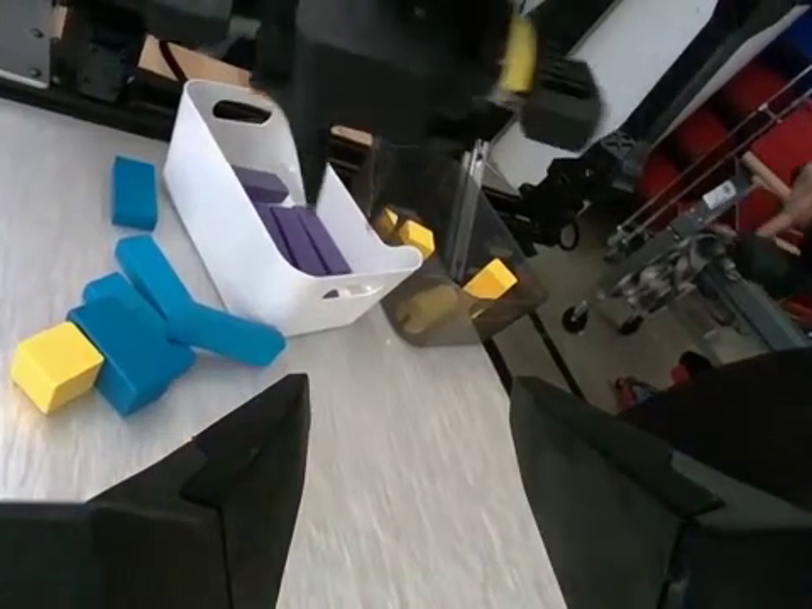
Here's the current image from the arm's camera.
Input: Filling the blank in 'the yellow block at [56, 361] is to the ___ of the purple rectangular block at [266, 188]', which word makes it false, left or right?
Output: Right
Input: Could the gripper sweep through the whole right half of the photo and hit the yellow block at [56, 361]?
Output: No
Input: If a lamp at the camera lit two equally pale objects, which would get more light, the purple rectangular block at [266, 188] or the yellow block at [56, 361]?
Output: The yellow block
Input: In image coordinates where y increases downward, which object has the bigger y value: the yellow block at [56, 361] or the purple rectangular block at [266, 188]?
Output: The yellow block
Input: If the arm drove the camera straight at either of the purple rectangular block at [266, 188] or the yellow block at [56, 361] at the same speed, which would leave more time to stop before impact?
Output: The purple rectangular block
